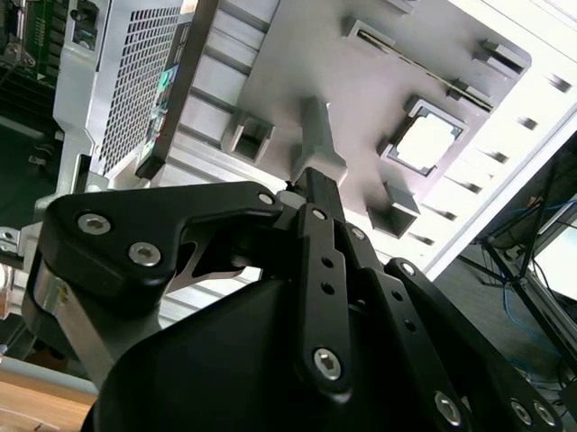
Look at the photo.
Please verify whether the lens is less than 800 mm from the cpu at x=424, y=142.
Yes
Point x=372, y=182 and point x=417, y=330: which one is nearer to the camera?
Point x=417, y=330
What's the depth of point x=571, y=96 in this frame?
Approximately 329 mm
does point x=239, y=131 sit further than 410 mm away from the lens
No
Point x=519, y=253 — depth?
Approximately 1368 mm
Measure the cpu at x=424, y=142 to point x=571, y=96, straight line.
Approximately 142 mm
